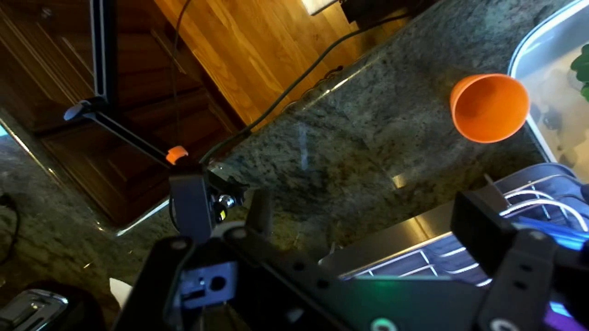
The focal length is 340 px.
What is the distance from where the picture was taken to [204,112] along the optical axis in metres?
1.414

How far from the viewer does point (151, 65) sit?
125.6 centimetres

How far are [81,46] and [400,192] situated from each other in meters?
0.980

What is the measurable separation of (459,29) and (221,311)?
26.10 inches

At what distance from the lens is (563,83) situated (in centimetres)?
43.2

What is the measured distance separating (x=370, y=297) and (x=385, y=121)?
43.0 cm

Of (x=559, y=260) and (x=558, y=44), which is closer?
(x=559, y=260)

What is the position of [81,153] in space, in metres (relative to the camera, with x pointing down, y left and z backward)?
(-0.031, 0.484, -0.760)

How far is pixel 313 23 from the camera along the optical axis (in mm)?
1336

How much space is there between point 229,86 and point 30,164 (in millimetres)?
941

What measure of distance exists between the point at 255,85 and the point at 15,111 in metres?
0.921

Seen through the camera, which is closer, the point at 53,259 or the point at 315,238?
the point at 315,238

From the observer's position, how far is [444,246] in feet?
1.530

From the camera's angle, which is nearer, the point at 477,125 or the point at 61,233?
the point at 477,125

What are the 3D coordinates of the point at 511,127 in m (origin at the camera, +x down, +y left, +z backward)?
(-0.044, -0.239, -0.376)

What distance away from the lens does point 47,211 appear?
71.8 cm

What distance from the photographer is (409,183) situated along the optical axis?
508 millimetres

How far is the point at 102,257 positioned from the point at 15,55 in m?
0.505

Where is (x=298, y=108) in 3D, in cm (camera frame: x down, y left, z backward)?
(-8.9, -0.2, -51.1)

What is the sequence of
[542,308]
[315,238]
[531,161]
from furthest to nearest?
[315,238]
[531,161]
[542,308]

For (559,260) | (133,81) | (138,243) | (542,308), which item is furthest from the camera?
(133,81)

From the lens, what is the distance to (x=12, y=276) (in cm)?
83.5

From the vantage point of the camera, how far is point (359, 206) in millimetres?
541
